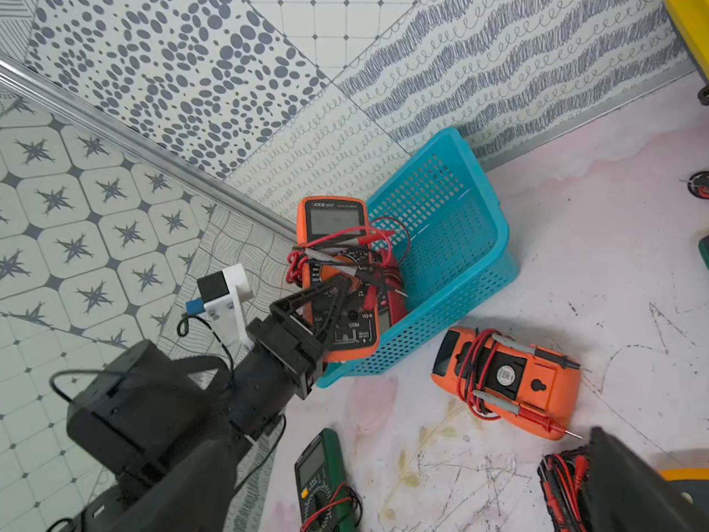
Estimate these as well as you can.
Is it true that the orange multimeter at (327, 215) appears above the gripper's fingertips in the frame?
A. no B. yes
B
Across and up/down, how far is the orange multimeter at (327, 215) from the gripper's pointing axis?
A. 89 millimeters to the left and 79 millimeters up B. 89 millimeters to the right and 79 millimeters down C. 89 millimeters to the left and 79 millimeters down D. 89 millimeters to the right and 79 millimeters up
C
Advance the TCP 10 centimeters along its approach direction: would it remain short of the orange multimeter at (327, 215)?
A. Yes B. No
A
